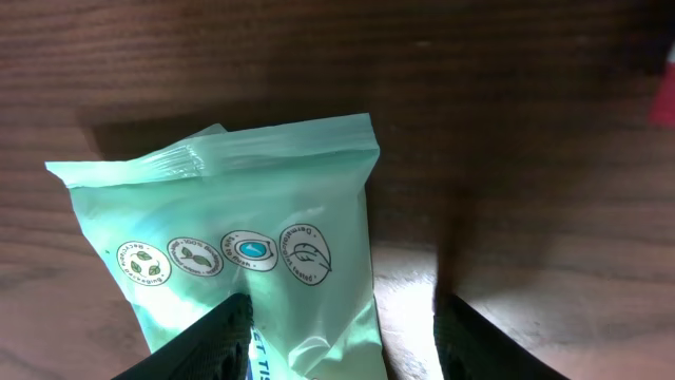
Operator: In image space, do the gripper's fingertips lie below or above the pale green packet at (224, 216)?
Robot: below
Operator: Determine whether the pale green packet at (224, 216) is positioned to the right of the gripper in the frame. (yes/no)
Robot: no
